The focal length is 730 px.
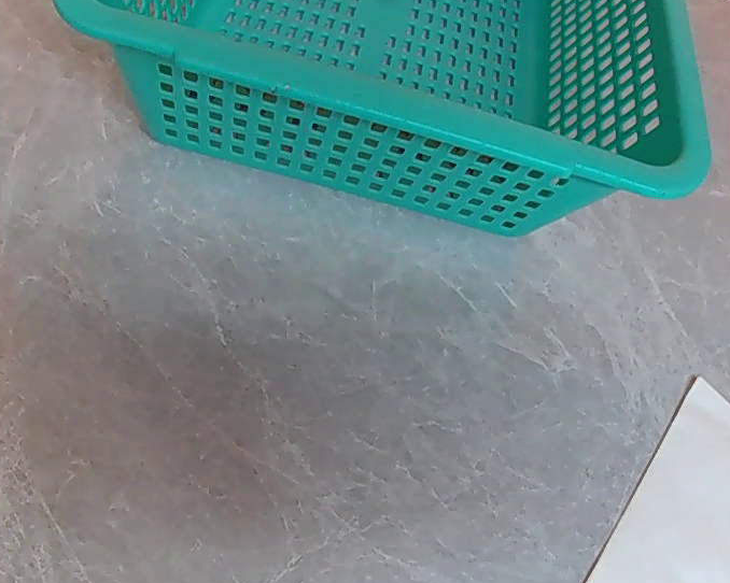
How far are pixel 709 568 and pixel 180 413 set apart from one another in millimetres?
241

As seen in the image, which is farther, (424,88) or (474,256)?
(424,88)

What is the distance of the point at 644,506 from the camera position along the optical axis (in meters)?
0.297

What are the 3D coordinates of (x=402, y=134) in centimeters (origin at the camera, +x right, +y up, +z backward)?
(1.3, 5.8, -26.8)

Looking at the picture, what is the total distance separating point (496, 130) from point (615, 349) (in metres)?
0.150

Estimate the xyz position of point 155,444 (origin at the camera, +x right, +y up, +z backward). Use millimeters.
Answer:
(-82, -58, -265)

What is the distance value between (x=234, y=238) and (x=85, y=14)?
0.125 metres

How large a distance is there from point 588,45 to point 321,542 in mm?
280

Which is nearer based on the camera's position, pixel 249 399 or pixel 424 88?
pixel 249 399

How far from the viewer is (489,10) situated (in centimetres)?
42.3

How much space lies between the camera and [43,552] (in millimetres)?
235

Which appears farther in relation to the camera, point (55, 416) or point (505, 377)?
point (505, 377)

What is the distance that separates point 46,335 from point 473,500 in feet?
0.613

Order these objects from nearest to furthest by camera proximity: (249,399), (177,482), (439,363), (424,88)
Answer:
(177,482) < (249,399) < (439,363) < (424,88)

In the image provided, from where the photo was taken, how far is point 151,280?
0.968 ft

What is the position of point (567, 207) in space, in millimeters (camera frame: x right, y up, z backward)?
(86, 36, -298)

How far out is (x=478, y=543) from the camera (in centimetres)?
27.6

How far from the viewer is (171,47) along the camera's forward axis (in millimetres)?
218

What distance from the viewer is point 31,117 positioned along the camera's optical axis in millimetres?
315

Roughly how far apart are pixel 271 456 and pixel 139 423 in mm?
54

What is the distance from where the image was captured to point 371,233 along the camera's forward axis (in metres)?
0.331

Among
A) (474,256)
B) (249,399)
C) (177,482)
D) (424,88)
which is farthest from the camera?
(424,88)

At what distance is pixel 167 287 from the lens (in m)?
0.296
